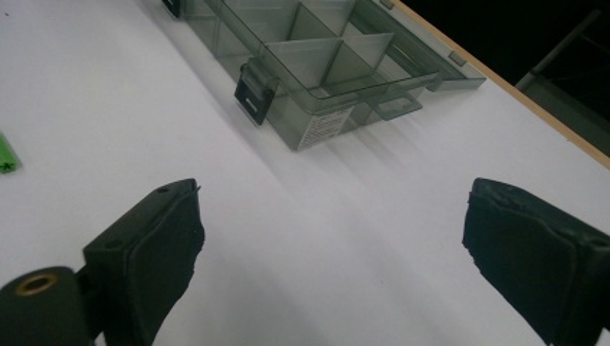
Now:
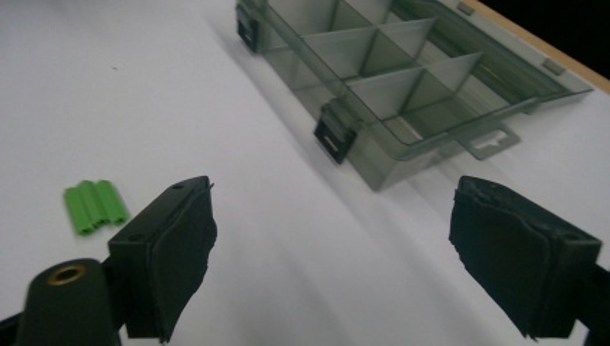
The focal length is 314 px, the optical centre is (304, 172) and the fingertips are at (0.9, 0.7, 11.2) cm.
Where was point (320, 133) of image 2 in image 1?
[241, 95]
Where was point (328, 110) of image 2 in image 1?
[247, 69]
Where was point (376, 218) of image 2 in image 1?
[296, 174]
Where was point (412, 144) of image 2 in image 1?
[323, 98]
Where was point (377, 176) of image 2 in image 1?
[295, 135]
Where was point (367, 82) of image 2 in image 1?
[286, 45]
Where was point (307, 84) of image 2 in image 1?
[231, 52]
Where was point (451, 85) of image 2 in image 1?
[368, 62]
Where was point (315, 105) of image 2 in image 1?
[237, 69]
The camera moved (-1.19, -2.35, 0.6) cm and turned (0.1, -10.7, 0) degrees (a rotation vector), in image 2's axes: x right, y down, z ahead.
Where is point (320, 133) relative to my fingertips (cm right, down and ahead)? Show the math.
In image 1: (241, 95)
Lens distortion: small
Corrected for the turn = (241, 95) rotated by (-0.1, 10.7, 0) degrees = (300, 97)
Shift in y = 97 - 133 = -36 px
Pixels from centre = 97 - 172 = -75 px
Depth = (focal length * move down - pixels from centre * move ahead) / shift = (314 * (-2.35) - (-75) * 0.6) / (-36) = (-737.9 - (-45)) / (-36) = -692.9 / (-36) = 19.2 cm
Right of the camera = (x - centre x) * depth / focal length = (320 - 304) * 19.2 / 314 = 1.0 cm
Down from the camera = (y - centre y) * depth / focal length = (133 - 172) * 19.2 / 314 = -2.4 cm
Offset = (right, down, depth) - fingertips = (1.0, -2.4, 19.2) - (0.9, 0.7, 11.2) = (0.1, -3.1, 8.0) cm
If I closed now, would that point be between the fingertips? no
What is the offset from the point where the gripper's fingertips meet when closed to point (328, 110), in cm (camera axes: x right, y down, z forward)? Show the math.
In image 1: (247, 69)
Lens distortion: small
Corrected for the turn = (247, 69) rotated by (-0.1, 10.7, 0) degrees = (306, 71)
Shift in y = 71 - 110 = -39 px
Pixels from centre = 71 - 172 = -101 px
Depth = (focal length * move down - pixels from centre * move ahead) / shift = (314 * (-2.35) - (-101) * 0.6) / (-39) = (-737.9 - (-60.6)) / (-39) = -677.3 / (-39) = 17.4 cm
Right of the camera = (x - centre x) * depth / focal length = (328 - 304) * 17.4 / 314 = 1.3 cm
Down from the camera = (y - centre y) * depth / focal length = (110 - 172) * 17.4 / 314 = -3.4 cm
Offset = (right, down, depth) - fingertips = (1.3, -3.4, 17.4) - (0.9, 0.7, 11.2) = (0.4, -4.1, 6.2) cm
If I closed now, would that point be between the fingertips? no
